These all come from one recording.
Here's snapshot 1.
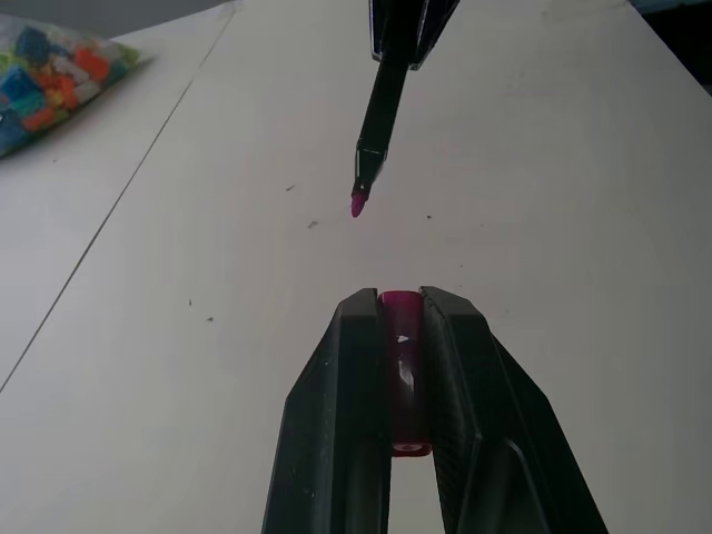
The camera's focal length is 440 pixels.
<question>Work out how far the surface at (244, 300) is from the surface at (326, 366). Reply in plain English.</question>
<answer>It comes to 156 millimeters.</answer>
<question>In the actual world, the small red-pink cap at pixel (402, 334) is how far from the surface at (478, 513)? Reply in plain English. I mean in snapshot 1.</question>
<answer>I'd say 34 millimeters.</answer>
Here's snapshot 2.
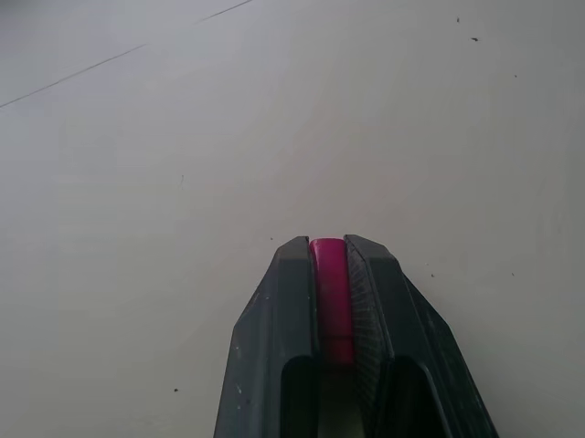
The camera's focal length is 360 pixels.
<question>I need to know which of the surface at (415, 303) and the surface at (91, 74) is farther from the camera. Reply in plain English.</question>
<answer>The surface at (91, 74) lies farther out.</answer>
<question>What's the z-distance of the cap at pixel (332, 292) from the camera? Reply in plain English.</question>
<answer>Around 84 millimeters.</answer>
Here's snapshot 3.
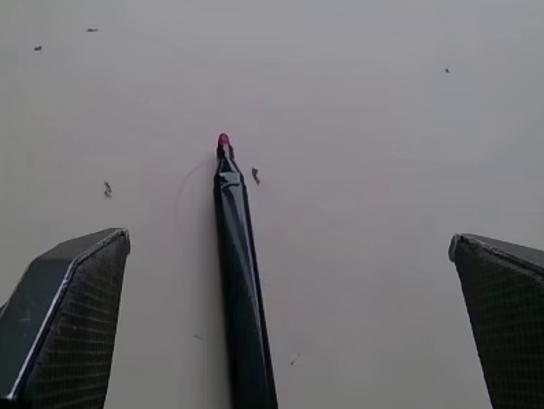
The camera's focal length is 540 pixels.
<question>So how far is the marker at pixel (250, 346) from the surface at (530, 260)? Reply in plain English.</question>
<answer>The distance is about 66 millimeters.</answer>
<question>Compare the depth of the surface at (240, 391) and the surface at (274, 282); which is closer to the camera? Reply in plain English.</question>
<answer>Should be the surface at (240, 391).</answer>
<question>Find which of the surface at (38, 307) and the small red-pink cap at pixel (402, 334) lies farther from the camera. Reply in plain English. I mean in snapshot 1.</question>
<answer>The surface at (38, 307).</answer>
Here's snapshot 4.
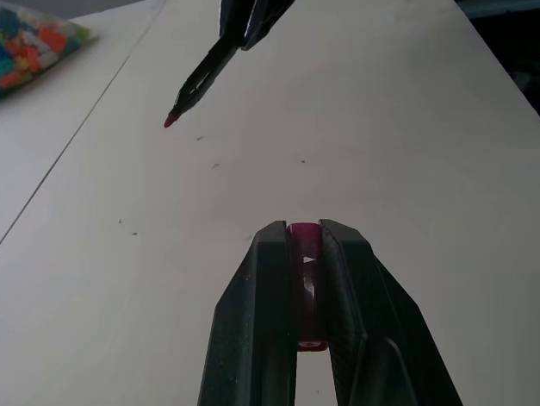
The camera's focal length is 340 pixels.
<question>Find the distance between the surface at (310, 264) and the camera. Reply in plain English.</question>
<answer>That's 85 millimeters.</answer>
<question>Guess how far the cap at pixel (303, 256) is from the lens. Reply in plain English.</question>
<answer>Roughly 86 millimeters.</answer>
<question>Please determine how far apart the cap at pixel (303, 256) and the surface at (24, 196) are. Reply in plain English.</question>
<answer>Around 288 millimeters.</answer>
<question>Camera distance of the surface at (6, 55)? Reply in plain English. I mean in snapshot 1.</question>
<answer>Roughly 392 millimeters from the viewpoint.</answer>
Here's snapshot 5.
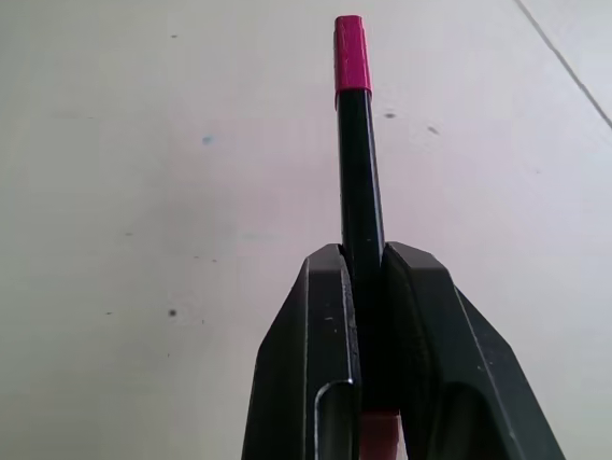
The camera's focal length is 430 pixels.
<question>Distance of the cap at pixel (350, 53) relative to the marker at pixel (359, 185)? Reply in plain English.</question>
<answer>Close to 37 millimeters.</answer>
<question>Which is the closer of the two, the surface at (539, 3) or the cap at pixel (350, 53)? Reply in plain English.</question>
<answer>The cap at pixel (350, 53) is closer to the camera.</answer>
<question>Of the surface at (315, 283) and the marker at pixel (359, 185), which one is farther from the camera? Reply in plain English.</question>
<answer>The marker at pixel (359, 185), by depth.</answer>
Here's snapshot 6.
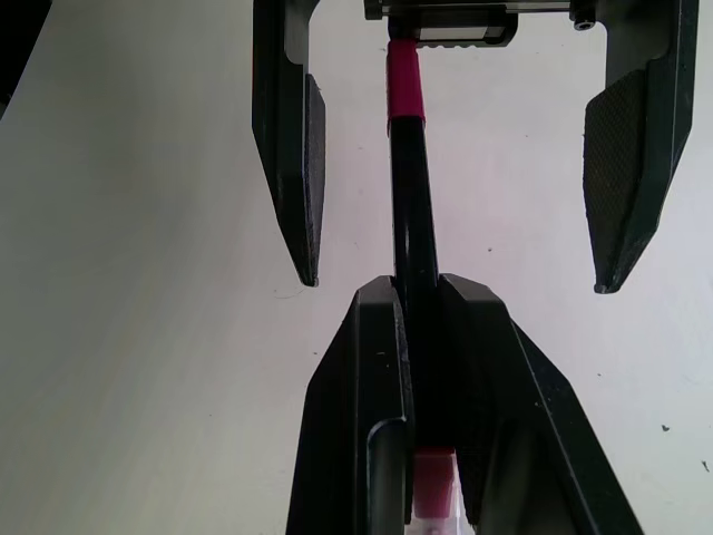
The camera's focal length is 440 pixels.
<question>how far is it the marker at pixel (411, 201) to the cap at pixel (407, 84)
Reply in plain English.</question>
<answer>Roughly 32 millimeters.</answer>
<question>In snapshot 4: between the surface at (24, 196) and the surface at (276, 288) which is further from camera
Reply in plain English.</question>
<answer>The surface at (24, 196) is the farther one.</answer>
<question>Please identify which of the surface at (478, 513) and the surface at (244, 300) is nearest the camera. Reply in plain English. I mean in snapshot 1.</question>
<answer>Should be the surface at (478, 513).</answer>
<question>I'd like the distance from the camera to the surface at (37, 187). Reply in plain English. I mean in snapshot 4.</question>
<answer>I'd say 284 millimeters.</answer>
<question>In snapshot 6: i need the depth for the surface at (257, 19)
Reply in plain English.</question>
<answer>About 96 millimeters.</answer>
